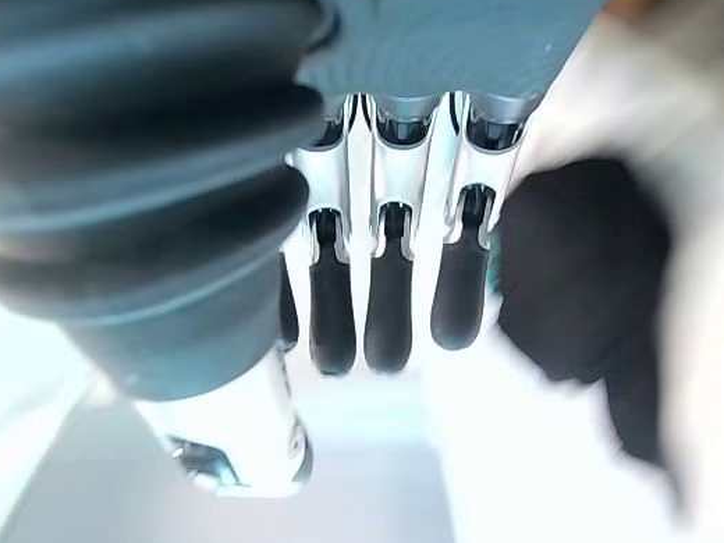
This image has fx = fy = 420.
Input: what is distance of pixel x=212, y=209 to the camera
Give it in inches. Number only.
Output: 2.5
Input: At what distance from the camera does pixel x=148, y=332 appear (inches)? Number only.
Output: 2.6
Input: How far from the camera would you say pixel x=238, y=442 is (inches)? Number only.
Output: 3.5
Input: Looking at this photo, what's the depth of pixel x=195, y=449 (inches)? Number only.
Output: 3.4
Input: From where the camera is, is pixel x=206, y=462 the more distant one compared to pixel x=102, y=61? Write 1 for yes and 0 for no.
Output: 1
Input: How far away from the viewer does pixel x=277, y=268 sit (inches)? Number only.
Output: 3.1
